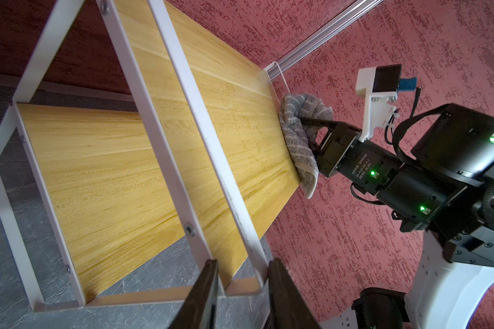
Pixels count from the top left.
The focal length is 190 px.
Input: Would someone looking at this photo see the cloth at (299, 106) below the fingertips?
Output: no
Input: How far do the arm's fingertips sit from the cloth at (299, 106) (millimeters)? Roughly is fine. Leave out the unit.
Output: 265
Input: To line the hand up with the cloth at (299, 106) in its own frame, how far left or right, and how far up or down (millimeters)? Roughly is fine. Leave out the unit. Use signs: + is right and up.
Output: 92, 29
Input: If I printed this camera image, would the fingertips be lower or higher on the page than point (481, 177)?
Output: lower
